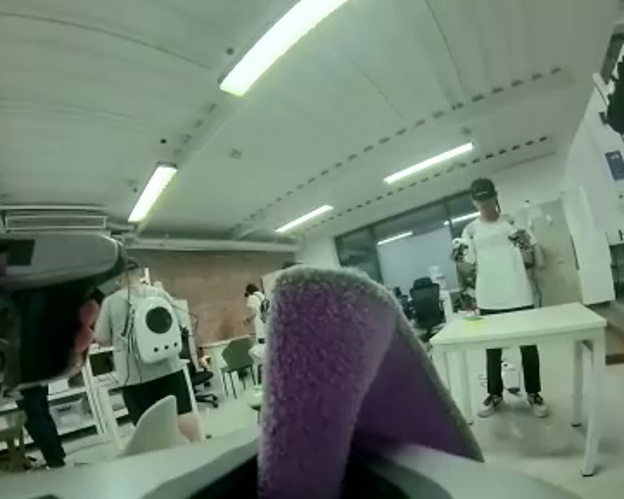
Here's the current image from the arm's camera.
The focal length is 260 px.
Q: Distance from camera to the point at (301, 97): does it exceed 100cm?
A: yes
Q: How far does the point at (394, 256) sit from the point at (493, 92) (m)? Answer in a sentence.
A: A straight line from the point at (493, 92) to the point at (394, 256) would be 3.509m long.
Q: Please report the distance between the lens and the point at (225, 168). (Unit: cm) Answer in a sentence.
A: Seen from the camera, the point at (225, 168) lies at a depth of 319.1cm.
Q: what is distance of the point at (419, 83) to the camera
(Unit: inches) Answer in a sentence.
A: The estimated depth of the point at (419, 83) from the camera is 91.9in.
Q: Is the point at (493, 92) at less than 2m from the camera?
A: no
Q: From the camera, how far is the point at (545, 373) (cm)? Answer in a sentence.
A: From the viewpoint of this photo, the point at (545, 373) is 175.8cm away.
